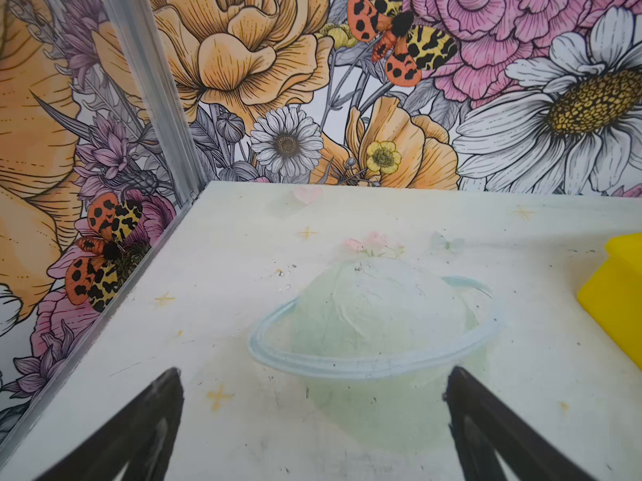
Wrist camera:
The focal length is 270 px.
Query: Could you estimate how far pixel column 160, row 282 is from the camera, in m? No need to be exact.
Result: 0.34 m.
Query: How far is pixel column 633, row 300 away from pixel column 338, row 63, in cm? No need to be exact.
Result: It's about 41 cm.
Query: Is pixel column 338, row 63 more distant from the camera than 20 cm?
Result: yep
